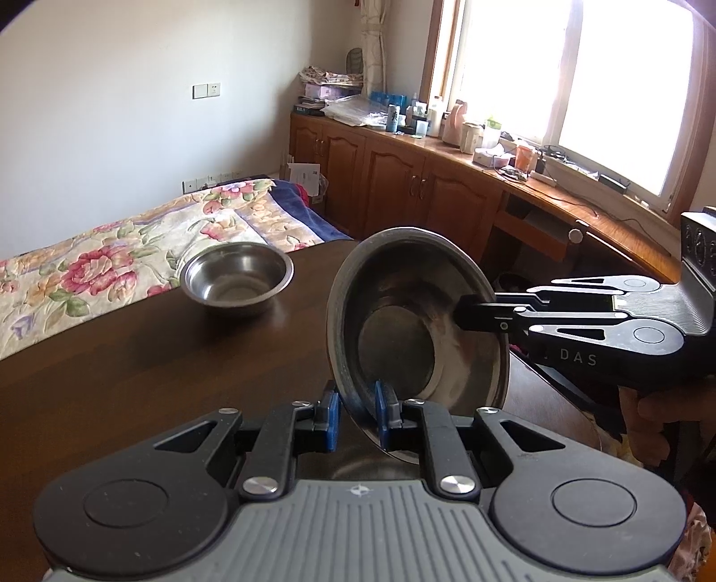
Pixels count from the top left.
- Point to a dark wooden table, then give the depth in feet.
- (134, 358), 0.9 feet
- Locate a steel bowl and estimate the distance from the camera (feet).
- (403, 331), 0.7 feet
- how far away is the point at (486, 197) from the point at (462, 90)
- A string stretched from the point at (462, 90) to the point at (486, 197) would measure 2.8 feet.
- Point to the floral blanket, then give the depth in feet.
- (112, 251), 2.8 feet
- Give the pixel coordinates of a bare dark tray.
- I can't see the bare dark tray here.
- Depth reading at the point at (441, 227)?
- Relative to the camera, the point at (441, 227) sits at a depth of 4.5 feet.
